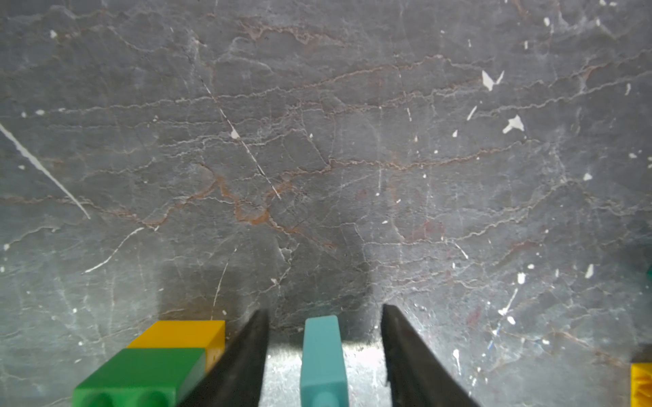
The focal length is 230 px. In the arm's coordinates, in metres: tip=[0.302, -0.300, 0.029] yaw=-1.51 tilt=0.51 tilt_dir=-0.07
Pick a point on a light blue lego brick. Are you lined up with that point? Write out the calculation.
Light blue lego brick: pixel (322, 355)
Spot straight below the gripper: (325, 323)
Offset right in the picture ≈ -0.001 m
Offset up in the picture ≈ -0.004 m
Picture right, in the arm's axes = (cos(yaw), sin(yaw)) = (cos(-1.51), sin(-1.51)) = (0.061, -0.998)
Picture up, in the arm's axes = (-sin(yaw), cos(yaw)) = (0.998, 0.061)
Move = offset right × picture right + offset up × picture up = -0.001 × (0.061, -0.998) + (-0.004) × (0.998, 0.061) = (-0.004, 0.001) m
New position = tip + move = (0.302, -0.300) + (-0.004, 0.001) = (0.298, -0.299) m
Distance to move = √((-0.004)² + 0.001²) = 0.004 m
Lined up (within 0.02 m)? 0.004 < 0.02, so yes
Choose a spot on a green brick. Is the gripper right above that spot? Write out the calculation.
Green brick: pixel (141, 377)
Spot straight below the gripper: (325, 323)
Offset right in the picture ≈ -0.060 m
Offset up in the picture ≈ -0.004 m
Picture right, in the arm's axes = (cos(yaw), sin(yaw)) = (cos(-1.51), sin(-1.51)) = (0.061, -0.998)
Picture up, in the arm's axes = (-sin(yaw), cos(yaw)) = (0.998, 0.061)
Move = offset right × picture right + offset up × picture up = -0.060 × (0.061, -0.998) + (-0.004) × (0.998, 0.061) = (-0.008, 0.060) m
New position = tip + move = (0.302, -0.300) + (-0.008, 0.060) = (0.294, -0.240) m
Distance to move = √((-0.008)² + 0.060²) = 0.061 m
Lined up (within 0.02 m)? 0.061 ≥ 0.02, so no
